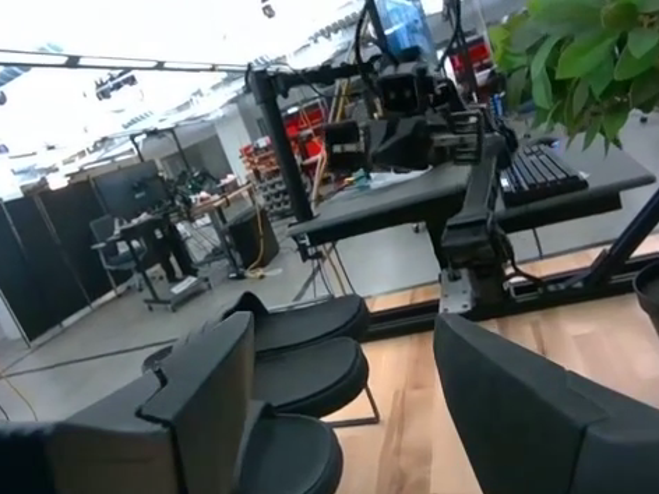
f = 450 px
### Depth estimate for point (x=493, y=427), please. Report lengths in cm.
Roughly 8.0 cm from the viewpoint.

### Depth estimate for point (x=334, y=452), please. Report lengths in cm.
Roughly 30.3 cm from the viewpoint.

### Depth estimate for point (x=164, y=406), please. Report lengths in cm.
Roughly 6.1 cm from the viewpoint.

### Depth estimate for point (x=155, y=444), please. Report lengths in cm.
Roughly 5.2 cm from the viewpoint.

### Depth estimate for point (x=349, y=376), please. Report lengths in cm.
Roughly 37.2 cm from the viewpoint.

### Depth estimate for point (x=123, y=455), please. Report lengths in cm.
Roughly 4.5 cm from the viewpoint.

